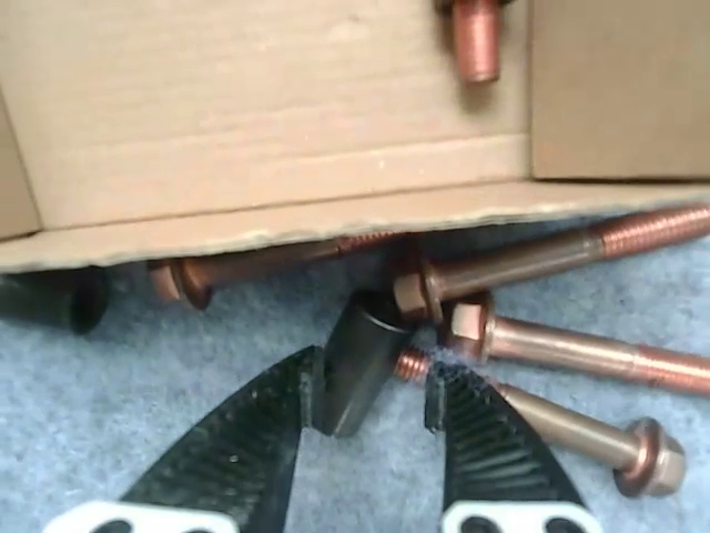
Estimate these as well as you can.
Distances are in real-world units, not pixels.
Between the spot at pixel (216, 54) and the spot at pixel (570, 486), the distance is 112 mm.
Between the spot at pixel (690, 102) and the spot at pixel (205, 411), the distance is 131 mm.
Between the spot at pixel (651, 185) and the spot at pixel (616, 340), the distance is 53 mm.
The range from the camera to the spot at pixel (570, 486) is 82 mm.
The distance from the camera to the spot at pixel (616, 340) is 119 mm.
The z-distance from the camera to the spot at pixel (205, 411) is 140 mm.
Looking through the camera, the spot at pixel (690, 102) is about 72 mm away.
